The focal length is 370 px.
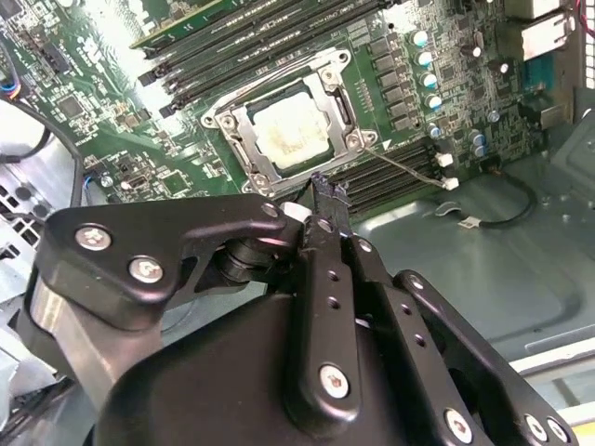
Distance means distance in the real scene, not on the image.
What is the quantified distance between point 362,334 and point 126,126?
0.709 feet

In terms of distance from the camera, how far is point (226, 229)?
0.095 metres

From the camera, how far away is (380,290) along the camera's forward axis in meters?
0.098

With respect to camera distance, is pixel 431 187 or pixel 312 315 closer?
pixel 312 315

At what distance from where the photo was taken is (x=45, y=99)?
0.228m

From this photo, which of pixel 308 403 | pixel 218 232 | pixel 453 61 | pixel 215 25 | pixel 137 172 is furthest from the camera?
pixel 137 172

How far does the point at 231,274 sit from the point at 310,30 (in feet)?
0.550

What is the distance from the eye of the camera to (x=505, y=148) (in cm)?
26.2

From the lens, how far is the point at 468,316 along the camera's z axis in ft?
0.642

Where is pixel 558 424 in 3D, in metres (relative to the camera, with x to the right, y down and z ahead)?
(0.059, 0.045, 0.081)

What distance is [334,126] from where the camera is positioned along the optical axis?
0.786ft

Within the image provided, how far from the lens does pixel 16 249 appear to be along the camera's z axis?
7.66 inches

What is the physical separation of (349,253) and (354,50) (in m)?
0.153

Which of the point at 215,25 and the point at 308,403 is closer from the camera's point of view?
the point at 308,403

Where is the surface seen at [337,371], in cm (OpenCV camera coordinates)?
(0.7, 2.6, 6.5)

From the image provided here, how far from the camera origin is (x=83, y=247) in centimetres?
6.6

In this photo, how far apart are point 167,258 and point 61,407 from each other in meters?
0.270

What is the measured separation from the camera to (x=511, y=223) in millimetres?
228

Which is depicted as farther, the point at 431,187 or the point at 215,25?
the point at 431,187

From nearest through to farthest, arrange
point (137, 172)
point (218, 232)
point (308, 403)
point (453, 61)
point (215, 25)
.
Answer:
point (308, 403)
point (218, 232)
point (215, 25)
point (453, 61)
point (137, 172)

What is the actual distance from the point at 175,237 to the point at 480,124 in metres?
0.240

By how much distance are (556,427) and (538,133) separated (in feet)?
0.753

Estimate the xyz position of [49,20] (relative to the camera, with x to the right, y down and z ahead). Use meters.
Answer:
(-0.139, -0.113, 0.205)
